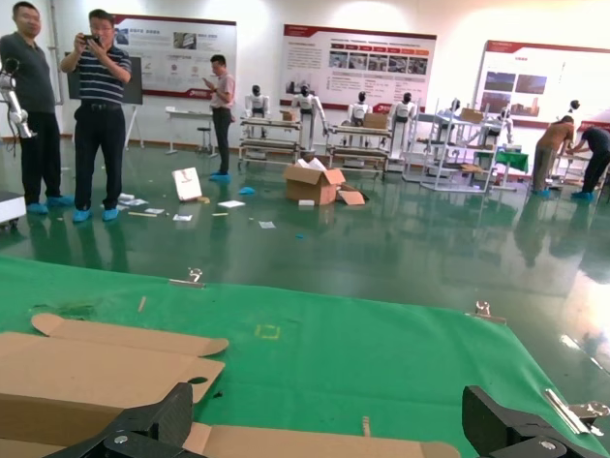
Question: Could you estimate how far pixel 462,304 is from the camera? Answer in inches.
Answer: approximately 92.1 in

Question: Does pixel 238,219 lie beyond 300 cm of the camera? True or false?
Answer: true

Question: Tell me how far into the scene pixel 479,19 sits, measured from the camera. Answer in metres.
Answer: approximately 4.796 m

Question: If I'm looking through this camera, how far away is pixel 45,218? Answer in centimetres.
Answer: approximately 342.0 cm

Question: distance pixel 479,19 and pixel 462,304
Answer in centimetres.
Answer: approximately 417.0 cm

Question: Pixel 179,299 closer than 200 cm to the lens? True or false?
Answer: true

